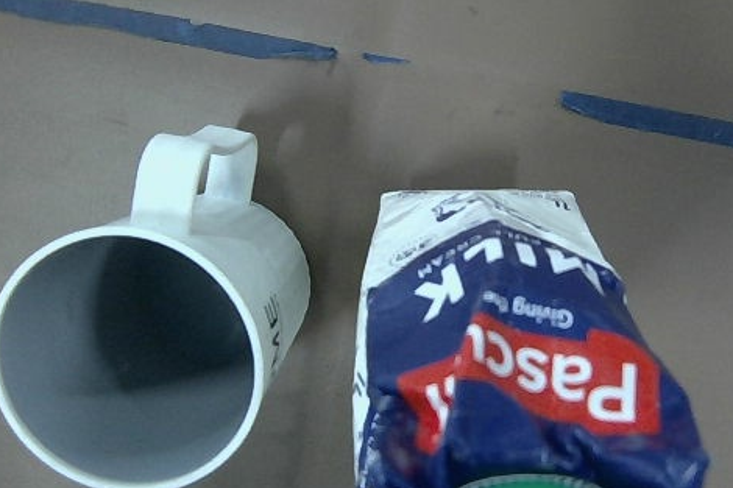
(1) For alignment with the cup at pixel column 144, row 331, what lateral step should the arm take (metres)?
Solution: left 0.141
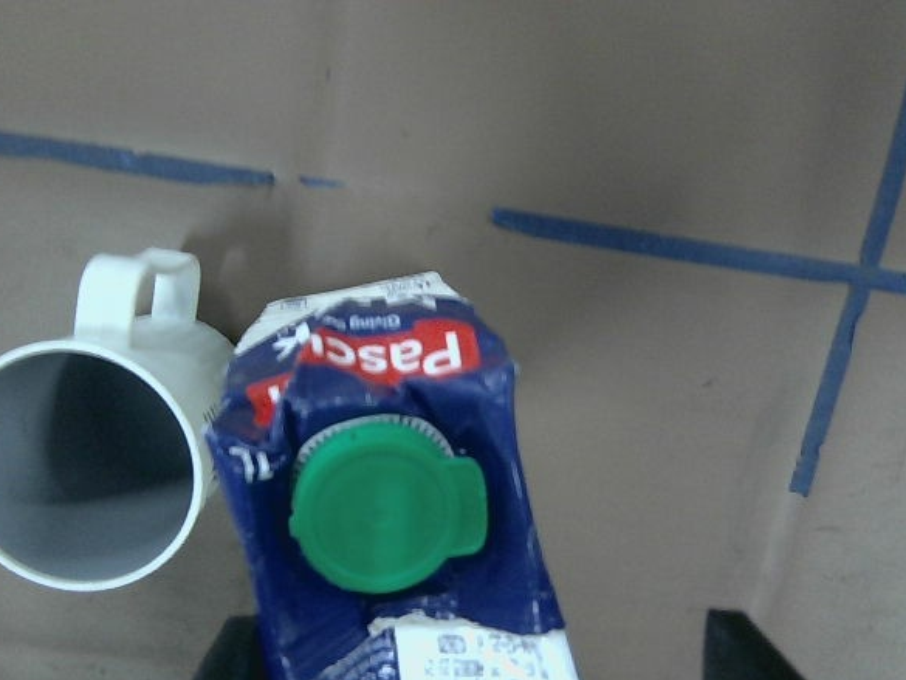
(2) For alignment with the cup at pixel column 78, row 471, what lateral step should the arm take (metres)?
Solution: left 0.155
